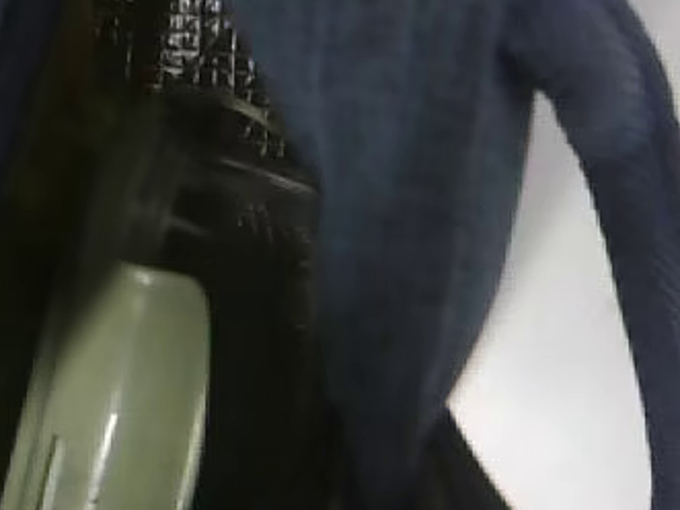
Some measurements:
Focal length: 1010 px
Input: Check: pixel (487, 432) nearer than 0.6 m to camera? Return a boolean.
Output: True
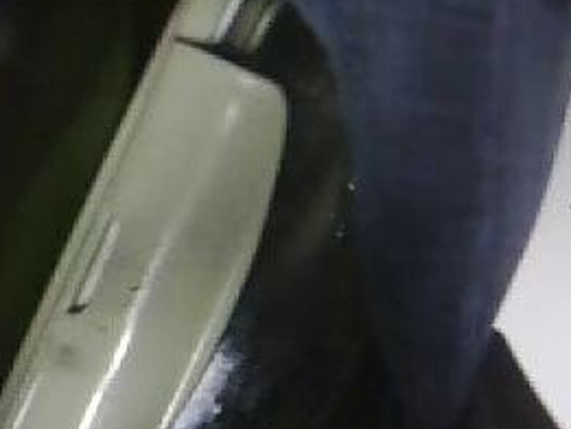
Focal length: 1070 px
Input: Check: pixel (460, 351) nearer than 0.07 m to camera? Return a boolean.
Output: False
